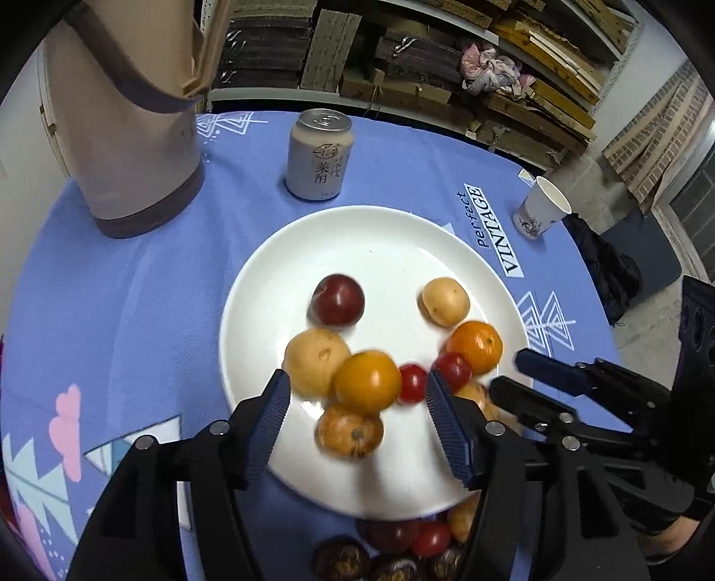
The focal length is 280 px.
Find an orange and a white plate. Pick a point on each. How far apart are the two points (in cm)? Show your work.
Orange: pixel (368, 382), depth ≈ 13.9 cm
White plate: pixel (393, 253), depth ≈ 26.1 cm
Difference in the image plane ≈ 9.4 cm
Depth difference = 26.1 − 13.9 = 12.2 cm
Distance = √(difference in the image plane² + depth difference²) = √(9.4² + 12.2²) = 15.4 cm
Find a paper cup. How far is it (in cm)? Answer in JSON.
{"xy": [544, 206], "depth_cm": 30.7}
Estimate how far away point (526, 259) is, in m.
0.334
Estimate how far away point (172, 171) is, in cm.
20.1
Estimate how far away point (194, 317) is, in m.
0.195
